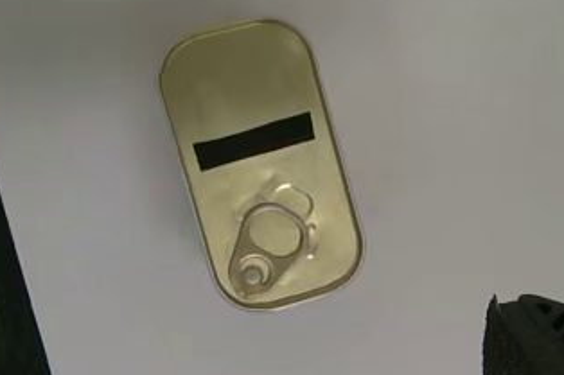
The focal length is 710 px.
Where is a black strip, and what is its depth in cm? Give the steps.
Location: (286, 131)
Endpoints: (197, 157), (312, 125)
Size in the image = √((312 - 197)² + (157 - 125)²) = 119 px
Physical size ≈ 4.2 cm
Depth = focal length × physical size / size in the image = 710 × 4.2 / 119 = 25.1 cm
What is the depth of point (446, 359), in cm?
31.3
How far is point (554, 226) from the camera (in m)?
0.32
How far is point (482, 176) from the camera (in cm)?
31.0
